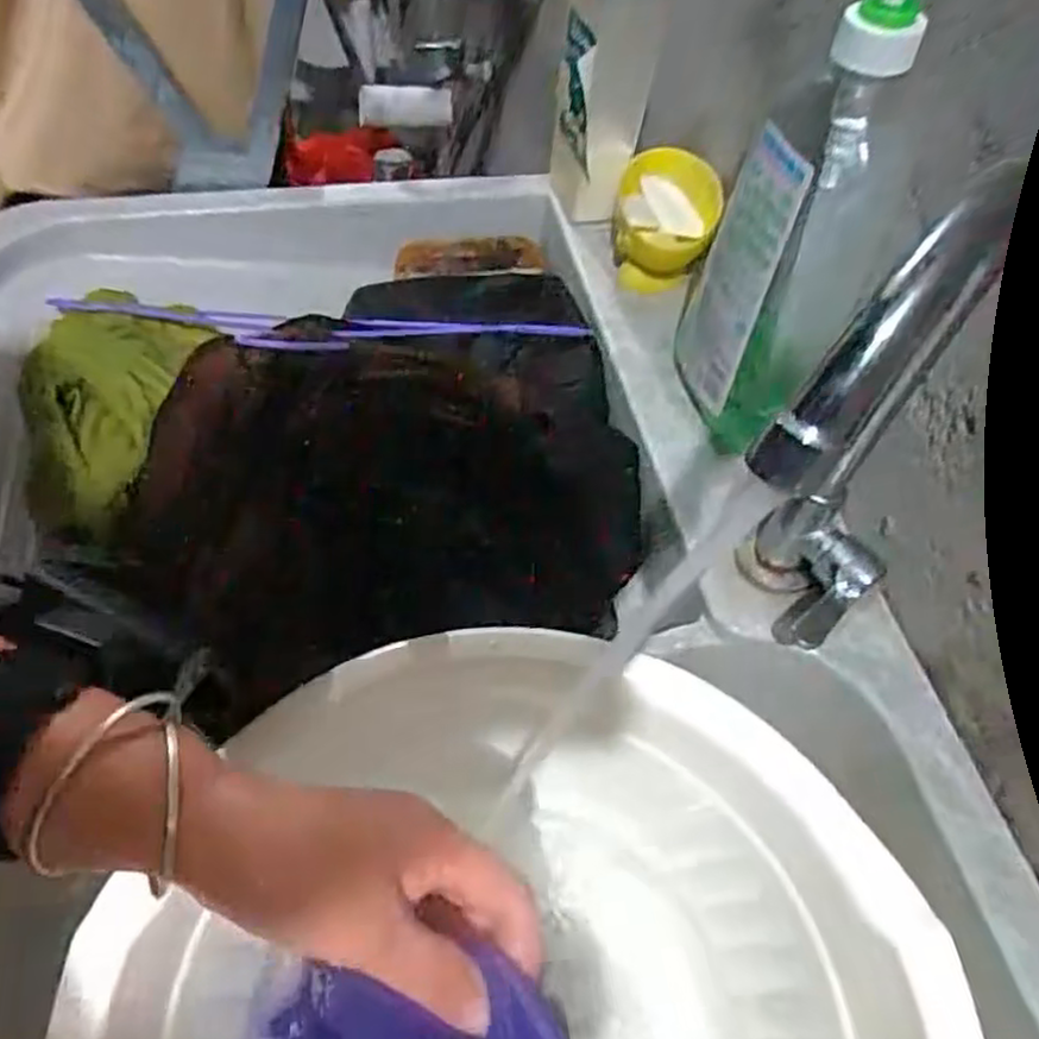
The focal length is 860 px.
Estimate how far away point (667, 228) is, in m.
0.577
